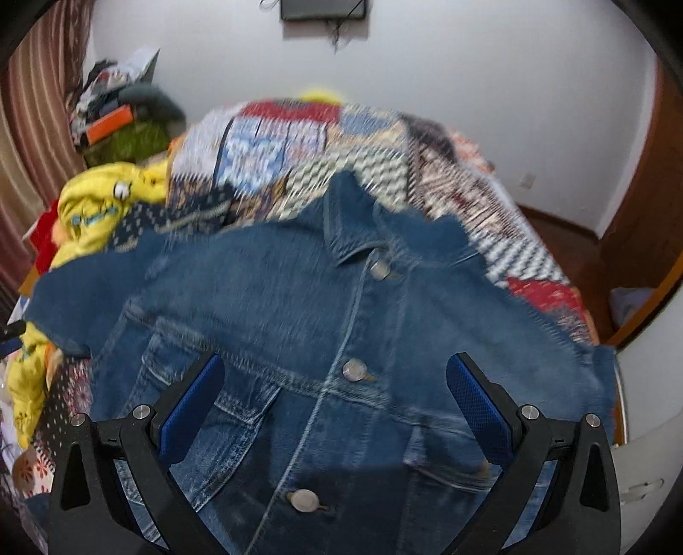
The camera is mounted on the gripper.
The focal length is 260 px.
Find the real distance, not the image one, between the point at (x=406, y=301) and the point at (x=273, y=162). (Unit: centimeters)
40.9 cm
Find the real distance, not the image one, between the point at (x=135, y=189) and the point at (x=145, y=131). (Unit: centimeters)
118.2 cm
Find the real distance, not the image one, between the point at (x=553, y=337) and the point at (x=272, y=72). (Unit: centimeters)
149.0 cm
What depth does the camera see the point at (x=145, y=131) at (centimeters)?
105.3 cm
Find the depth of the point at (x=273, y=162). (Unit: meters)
0.486 m
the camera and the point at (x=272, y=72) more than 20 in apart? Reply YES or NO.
YES
